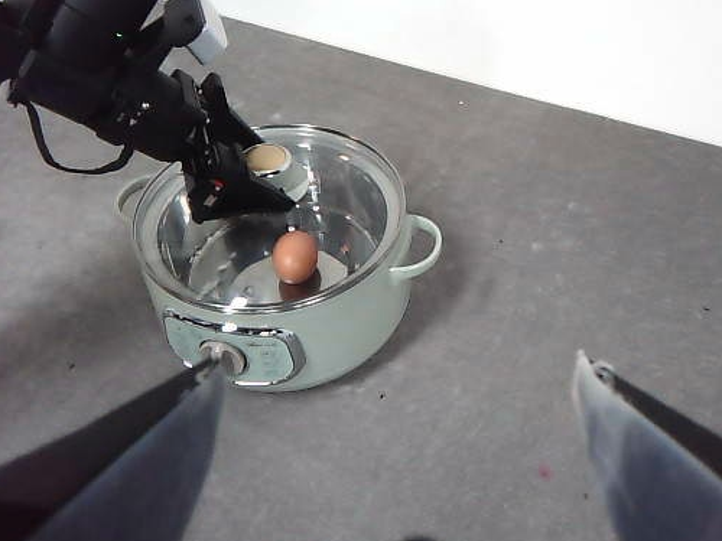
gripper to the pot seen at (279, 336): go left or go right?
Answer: Left.
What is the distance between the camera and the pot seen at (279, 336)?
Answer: 51.3 cm.
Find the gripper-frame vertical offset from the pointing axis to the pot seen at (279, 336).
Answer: 17.8 cm down.
